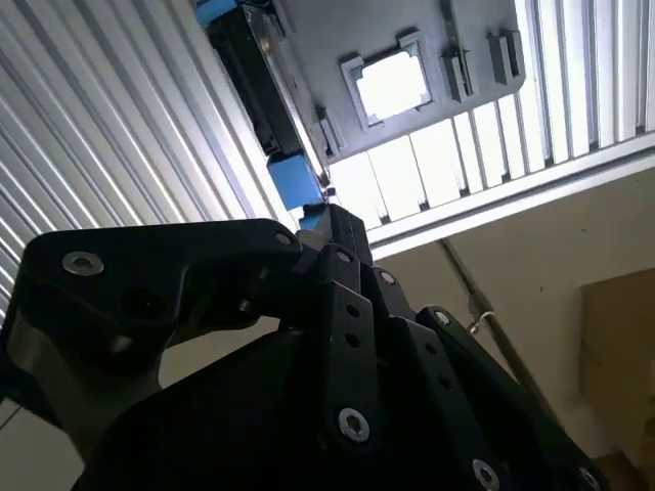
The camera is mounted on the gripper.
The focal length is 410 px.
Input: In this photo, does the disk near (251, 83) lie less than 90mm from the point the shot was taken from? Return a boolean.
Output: false
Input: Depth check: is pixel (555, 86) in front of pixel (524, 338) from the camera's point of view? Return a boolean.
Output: true
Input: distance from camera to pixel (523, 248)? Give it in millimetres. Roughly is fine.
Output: 1310mm
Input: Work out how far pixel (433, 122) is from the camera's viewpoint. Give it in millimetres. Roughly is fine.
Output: 341mm
